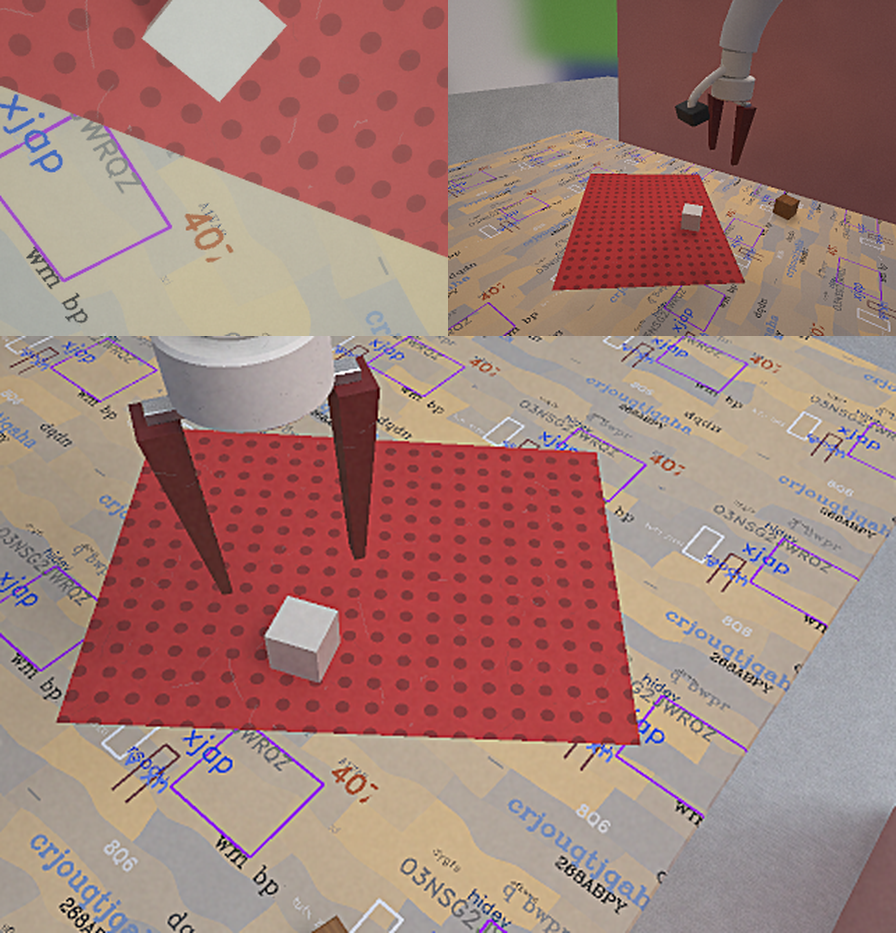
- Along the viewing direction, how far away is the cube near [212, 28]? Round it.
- Depth: 18 centimetres.
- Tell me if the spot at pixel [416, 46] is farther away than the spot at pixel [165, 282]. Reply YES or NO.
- NO.
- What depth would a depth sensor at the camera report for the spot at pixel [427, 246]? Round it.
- Looks like 27 centimetres.
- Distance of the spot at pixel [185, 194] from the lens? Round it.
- I'd say 25 centimetres.
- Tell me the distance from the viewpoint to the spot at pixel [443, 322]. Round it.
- 29 centimetres.
